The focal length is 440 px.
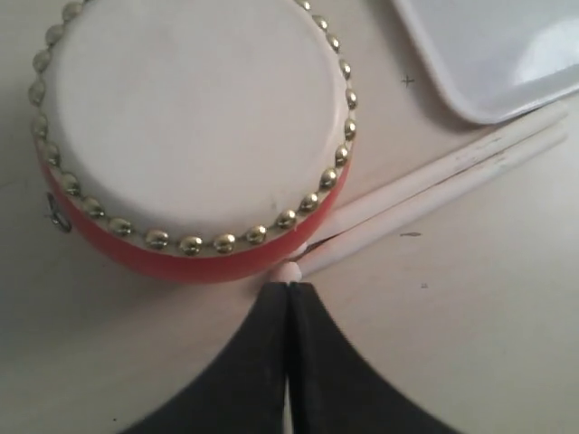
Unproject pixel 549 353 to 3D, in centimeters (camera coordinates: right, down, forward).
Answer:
(16.3, 9.7, 28.1)

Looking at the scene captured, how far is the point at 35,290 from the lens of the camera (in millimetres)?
238

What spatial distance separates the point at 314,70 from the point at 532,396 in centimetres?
23.9

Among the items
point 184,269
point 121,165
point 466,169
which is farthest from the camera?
point 466,169

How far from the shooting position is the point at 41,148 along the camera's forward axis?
0.160 meters

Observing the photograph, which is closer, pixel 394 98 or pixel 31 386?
pixel 31 386

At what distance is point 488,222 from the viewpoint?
0.294 meters

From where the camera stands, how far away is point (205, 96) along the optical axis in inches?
6.51

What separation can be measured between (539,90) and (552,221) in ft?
0.314

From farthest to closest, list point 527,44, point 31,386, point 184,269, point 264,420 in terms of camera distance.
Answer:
point 527,44, point 31,386, point 184,269, point 264,420

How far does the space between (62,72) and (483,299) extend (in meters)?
0.260

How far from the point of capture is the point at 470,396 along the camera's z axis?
0.265 metres

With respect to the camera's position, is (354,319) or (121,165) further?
(354,319)

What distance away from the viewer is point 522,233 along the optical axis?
0.297 meters

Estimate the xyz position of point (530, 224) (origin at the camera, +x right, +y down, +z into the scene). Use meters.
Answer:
(0.162, 0.018, 0.300)

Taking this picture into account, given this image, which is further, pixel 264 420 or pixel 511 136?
pixel 511 136

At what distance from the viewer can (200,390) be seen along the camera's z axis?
2.71 inches

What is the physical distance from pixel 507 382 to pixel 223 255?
211 mm

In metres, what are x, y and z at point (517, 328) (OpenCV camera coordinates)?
(0.144, 0.082, 0.281)

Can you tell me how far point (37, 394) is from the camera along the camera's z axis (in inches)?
8.92

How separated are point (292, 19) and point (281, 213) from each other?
0.263 ft

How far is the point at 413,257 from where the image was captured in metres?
0.280

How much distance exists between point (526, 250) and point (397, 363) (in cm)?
11.5
